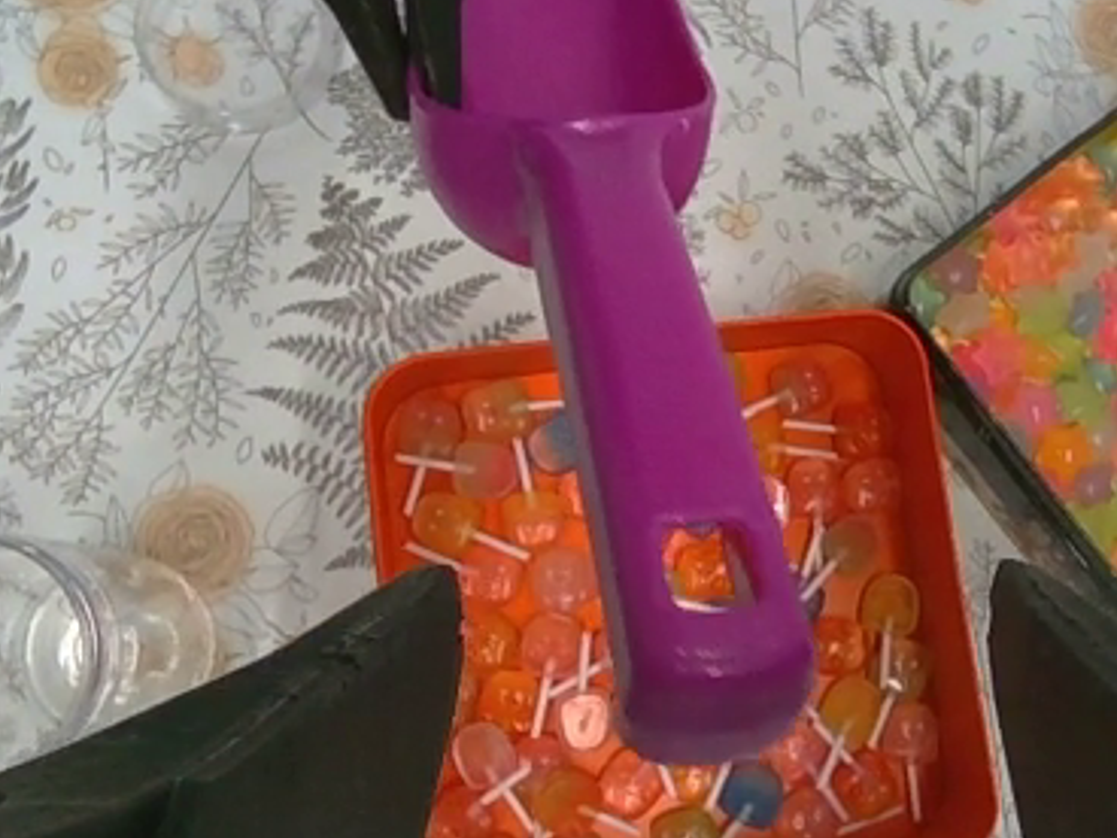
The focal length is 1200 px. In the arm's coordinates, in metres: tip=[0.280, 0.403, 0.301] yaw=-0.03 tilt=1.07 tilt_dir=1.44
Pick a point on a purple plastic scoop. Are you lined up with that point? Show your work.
Purple plastic scoop: pixel (569, 159)
Going straight down, the gripper lands at: (724, 592)
Error right in the image ≈ -0.019 m
Error up in the image ≈ 0.073 m
Image right, in the arm's axes = (cos(yaw), sin(yaw)) = (cos(-0.03), sin(-0.03)) = (1.000, -0.030)
Image up, in the arm's axes = (-sin(yaw), cos(yaw)) = (0.030, 1.000)
Move = error right × image right + error up × image up = -0.019 × (1.000, -0.030) + 0.073 × (0.030, 1.000) = (-0.017, 0.074) m
Target = tip + move = (0.280, 0.403) + (-0.017, 0.074) = (0.263, 0.477) m
Length of the move = √((-0.017)² + 0.074²) = 0.076 m
Lined up (within 0.02 m)? 0.076 ≥ 0.02, so no
